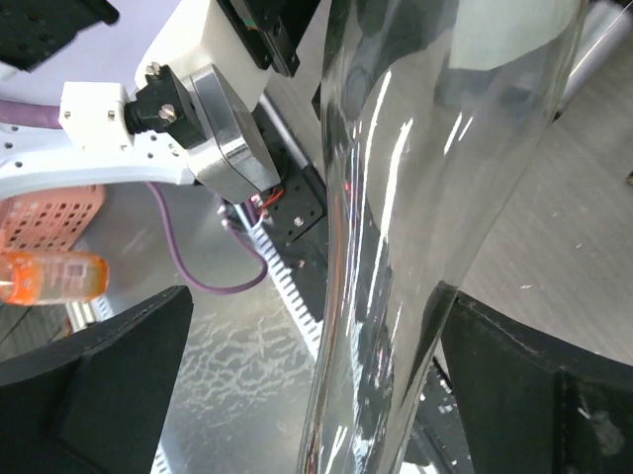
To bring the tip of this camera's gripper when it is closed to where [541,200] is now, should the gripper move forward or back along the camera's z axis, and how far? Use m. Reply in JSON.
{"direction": "forward", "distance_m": 0.249}

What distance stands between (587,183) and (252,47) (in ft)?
1.101

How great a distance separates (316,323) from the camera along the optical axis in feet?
1.724

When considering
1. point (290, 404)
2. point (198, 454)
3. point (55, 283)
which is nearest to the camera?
point (290, 404)

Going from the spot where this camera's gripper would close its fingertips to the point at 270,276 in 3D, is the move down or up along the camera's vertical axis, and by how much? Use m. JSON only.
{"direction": "down", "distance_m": 0.033}

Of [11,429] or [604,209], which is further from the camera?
[604,209]

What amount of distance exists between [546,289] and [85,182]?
17.60 inches

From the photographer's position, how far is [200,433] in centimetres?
62.3

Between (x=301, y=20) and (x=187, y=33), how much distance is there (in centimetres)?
6.5

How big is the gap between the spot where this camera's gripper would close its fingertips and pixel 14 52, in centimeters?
21.0

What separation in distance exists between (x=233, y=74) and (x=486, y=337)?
5.40 inches

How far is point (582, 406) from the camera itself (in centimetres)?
6.6

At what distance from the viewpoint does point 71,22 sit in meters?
0.213

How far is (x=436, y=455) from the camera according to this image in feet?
1.439

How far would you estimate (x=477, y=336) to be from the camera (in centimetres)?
11.0

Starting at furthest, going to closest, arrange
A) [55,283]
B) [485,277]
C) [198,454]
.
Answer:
[55,283]
[198,454]
[485,277]

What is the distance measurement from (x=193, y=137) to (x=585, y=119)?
0.374 m

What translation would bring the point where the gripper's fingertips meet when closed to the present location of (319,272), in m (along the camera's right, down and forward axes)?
(0.007, 0.023, 0.376)

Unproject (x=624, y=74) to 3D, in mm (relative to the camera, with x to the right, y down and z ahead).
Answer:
(268, -141, 367)

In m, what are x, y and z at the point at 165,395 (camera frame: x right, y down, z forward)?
(-0.045, 0.047, 0.126)

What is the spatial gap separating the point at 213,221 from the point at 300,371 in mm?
252

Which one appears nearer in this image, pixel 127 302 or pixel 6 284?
pixel 6 284

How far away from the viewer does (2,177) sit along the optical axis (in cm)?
36.0

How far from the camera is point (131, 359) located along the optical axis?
103mm

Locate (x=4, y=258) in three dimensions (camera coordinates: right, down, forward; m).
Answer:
(-0.479, 0.033, 0.653)

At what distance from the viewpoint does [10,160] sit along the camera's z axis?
363mm

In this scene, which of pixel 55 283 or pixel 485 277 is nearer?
pixel 485 277
